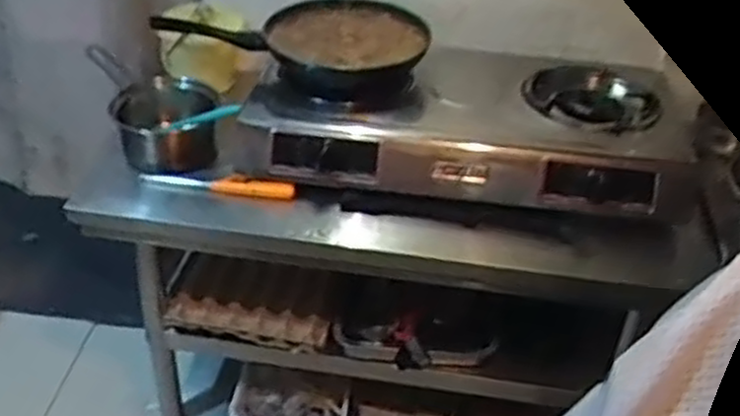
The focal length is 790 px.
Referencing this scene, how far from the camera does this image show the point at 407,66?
1.236m

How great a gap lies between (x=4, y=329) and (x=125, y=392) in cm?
31.9

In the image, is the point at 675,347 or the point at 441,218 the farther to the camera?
the point at 441,218

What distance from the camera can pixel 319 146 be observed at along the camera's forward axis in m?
1.213

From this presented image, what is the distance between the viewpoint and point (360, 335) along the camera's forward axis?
1286mm

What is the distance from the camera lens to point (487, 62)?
4.562ft

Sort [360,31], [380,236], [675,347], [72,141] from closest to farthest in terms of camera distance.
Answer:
1. [675,347]
2. [380,236]
3. [360,31]
4. [72,141]

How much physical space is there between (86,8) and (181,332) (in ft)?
1.897

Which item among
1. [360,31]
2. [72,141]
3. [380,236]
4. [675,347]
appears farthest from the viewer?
[72,141]

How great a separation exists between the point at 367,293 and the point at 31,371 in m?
0.887

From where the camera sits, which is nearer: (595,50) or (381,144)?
(381,144)

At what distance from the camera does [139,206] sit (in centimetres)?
120.2

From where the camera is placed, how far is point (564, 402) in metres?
1.314

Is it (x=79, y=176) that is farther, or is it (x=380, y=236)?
(x=79, y=176)

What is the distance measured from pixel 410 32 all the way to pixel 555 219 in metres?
0.380

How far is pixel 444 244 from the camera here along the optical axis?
114.0 centimetres

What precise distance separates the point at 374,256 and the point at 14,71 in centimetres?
70.2

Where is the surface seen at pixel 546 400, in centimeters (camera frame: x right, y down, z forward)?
(29.6, 32.4, 132.8)

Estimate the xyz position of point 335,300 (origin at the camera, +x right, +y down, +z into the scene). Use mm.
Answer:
(-65, 175, 1499)

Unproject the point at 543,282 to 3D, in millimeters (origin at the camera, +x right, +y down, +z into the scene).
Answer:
(246, 106, 1125)

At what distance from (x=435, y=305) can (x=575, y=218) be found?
1.180ft

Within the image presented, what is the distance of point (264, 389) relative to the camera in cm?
166.5

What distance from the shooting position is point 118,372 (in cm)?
191.7
